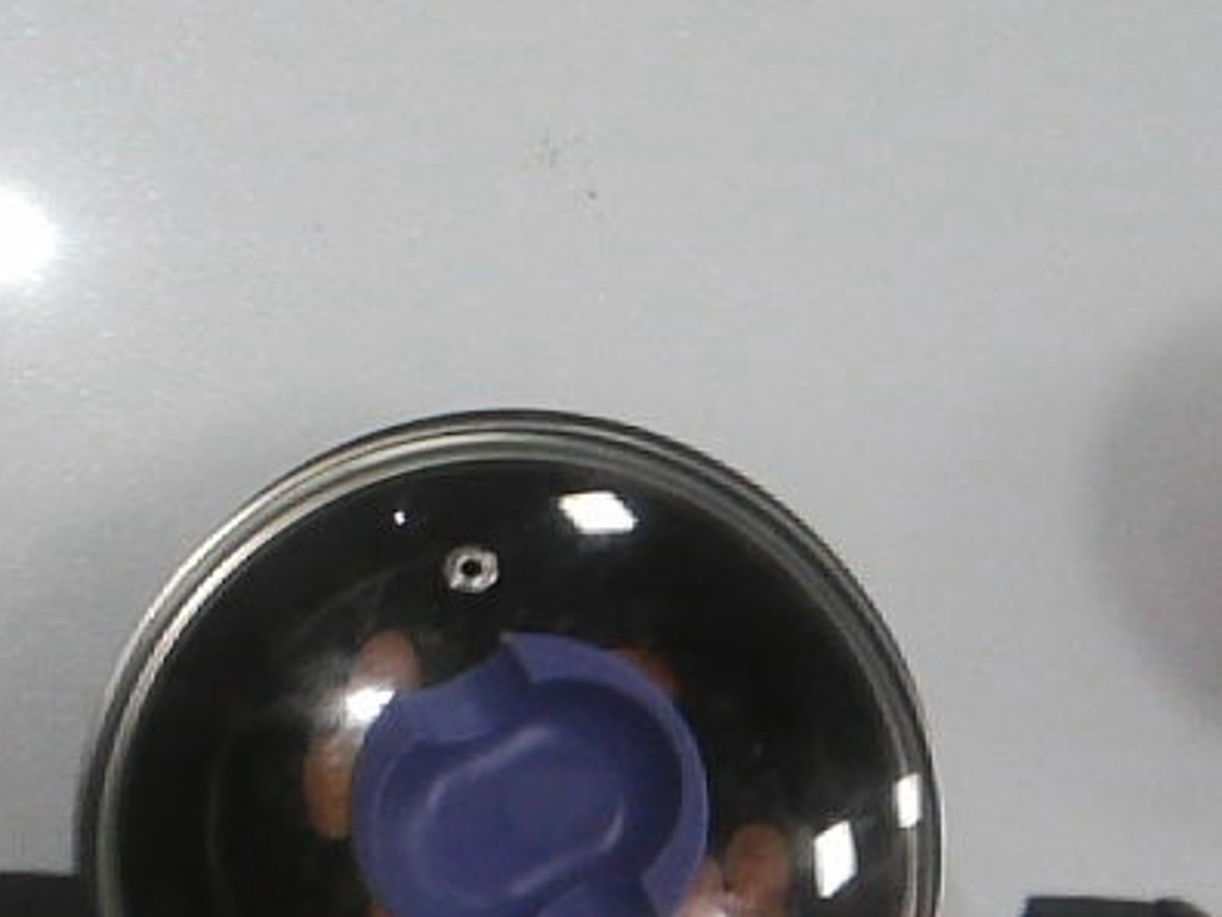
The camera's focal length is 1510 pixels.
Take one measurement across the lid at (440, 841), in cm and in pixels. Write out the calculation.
Physical span ≈ 17.2 cm
Endpoints: (84, 841), (936, 841)
Span in pixels = 936 - 84 = 852 px
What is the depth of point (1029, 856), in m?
0.402
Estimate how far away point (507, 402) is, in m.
0.413
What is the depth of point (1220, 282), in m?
0.431
